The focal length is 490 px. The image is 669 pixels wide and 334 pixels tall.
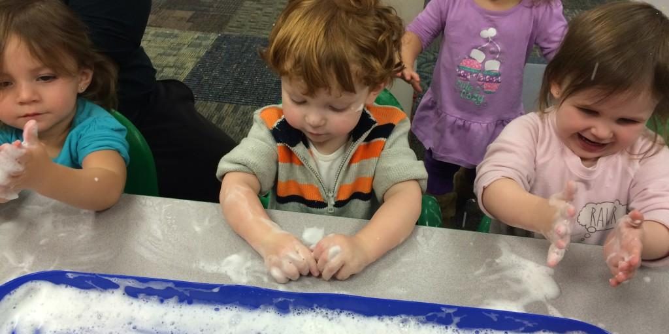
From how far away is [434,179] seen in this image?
1.42m

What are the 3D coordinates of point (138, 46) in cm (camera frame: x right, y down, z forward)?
(-46, -28, 116)

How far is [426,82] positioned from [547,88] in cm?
129

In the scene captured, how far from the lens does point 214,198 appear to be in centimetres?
122

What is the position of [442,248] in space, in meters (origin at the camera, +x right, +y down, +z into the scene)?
(0.14, 0.11, 0.66)

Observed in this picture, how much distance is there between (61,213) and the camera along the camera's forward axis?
2.23ft

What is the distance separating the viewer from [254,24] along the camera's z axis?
2.62 m

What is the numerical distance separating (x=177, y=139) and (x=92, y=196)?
56 cm

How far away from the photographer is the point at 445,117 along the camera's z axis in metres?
1.21

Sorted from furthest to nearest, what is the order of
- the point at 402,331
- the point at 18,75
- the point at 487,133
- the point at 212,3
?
the point at 212,3 > the point at 487,133 > the point at 18,75 > the point at 402,331

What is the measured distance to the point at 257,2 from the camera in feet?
9.25

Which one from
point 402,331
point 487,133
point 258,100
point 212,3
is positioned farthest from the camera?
point 212,3

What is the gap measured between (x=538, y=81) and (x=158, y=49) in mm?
1806

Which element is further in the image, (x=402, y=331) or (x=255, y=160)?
(x=255, y=160)

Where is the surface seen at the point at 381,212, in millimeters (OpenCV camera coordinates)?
(66, 65, 693)

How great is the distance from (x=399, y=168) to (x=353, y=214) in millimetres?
152

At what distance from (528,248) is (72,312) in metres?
0.59

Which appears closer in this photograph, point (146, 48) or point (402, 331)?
point (402, 331)

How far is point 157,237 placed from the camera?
2.15 ft

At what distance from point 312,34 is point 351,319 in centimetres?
38

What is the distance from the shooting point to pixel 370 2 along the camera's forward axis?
2.38ft

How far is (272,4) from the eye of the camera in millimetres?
2777

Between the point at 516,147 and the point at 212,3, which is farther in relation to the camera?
the point at 212,3
